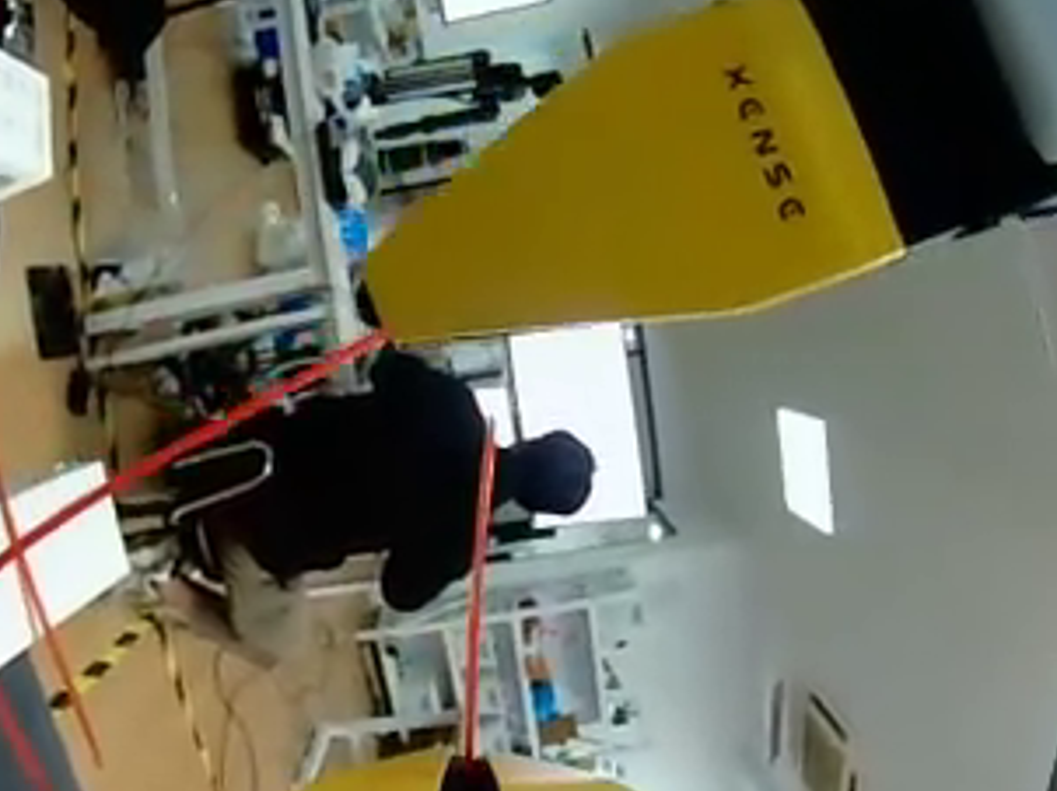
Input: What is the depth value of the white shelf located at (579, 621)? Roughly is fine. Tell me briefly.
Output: I'd estimate 462 centimeters.
